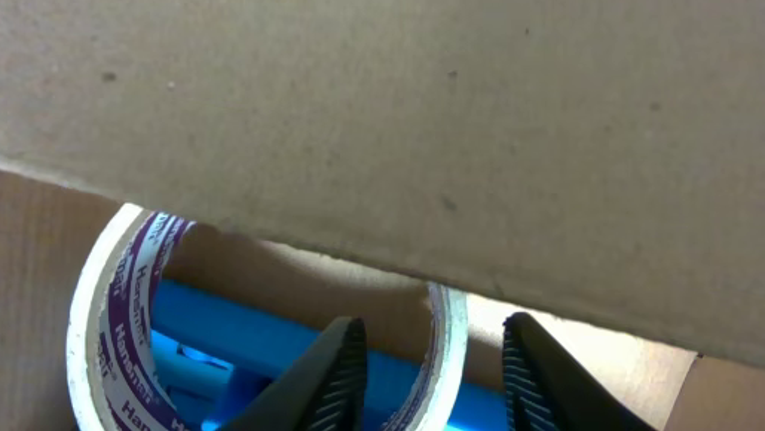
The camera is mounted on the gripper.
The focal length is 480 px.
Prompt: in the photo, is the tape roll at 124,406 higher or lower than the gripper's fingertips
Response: Lower.

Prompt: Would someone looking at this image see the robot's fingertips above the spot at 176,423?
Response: Yes.

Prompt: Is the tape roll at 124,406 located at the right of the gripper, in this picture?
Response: No.

